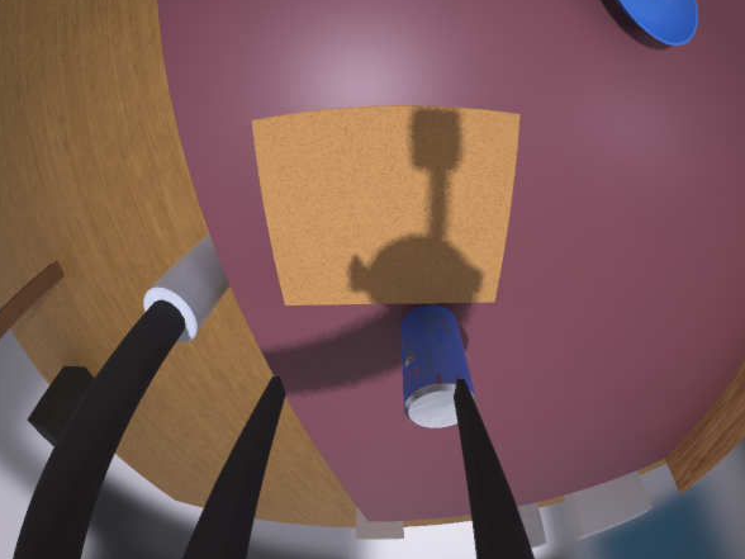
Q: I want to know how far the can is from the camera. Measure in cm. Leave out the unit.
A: 26.8
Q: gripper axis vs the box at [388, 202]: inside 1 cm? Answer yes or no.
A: no
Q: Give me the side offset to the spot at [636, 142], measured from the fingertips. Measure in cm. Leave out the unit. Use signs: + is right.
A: +27.0
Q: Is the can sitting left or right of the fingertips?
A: right
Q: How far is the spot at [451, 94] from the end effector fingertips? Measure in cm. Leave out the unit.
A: 24.2
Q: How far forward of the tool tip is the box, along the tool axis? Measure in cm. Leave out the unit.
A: 17.3
